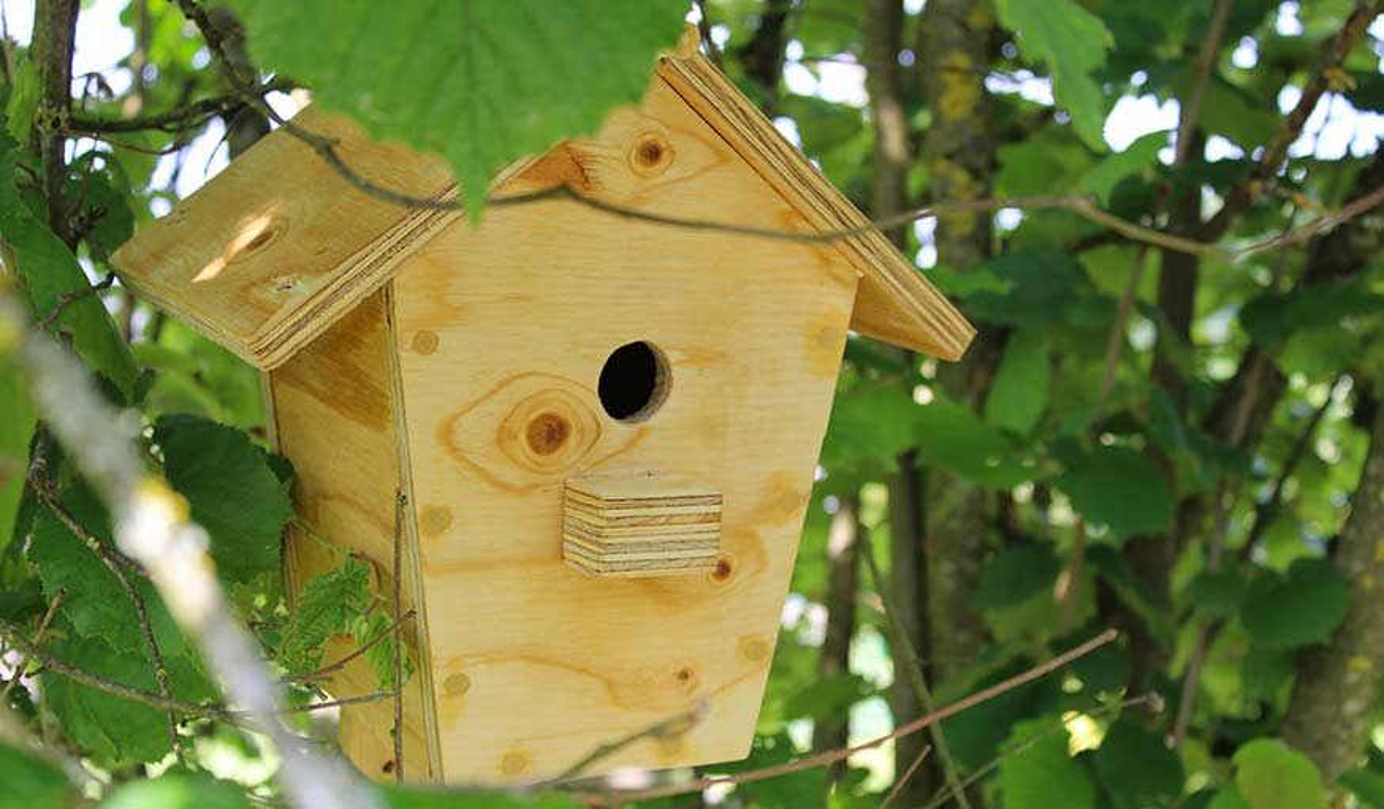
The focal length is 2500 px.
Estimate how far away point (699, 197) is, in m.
0.967
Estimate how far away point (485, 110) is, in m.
0.700
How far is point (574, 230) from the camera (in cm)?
94.6
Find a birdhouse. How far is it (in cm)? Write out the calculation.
Pixel: (551, 409)
Opposite edges: (304, 111), (767, 675)
Span in pixels = √((767 − 304)² + (675 − 111)²) = 730 px
Physical span ≈ 28.4 cm
Distance = focal length × physical span / span in pixels = 2500 × 28.4 / 730 = 97.3 cm
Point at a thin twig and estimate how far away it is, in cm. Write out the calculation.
Pixel: (399, 637)
Opposite edges: (399, 491), (399, 782)
Span in pixels = 782 − 491 = 291 px
Physical span ≈ 11.1 cm
Distance = focal length × physical span / span in pixels = 2500 × 11.1 / 291 = 95.4 cm
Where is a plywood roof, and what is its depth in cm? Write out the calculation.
Pixel: (352, 236)
Opposite edges: (111, 262), (884, 236)
Span in pixels = √((884 − 111)² + (262 − 236)²) = 773 px
Physical span ≈ 30.0 cm
Distance = focal length × physical span / span in pixels = 2500 × 30.0 / 773 = 97.0 cm
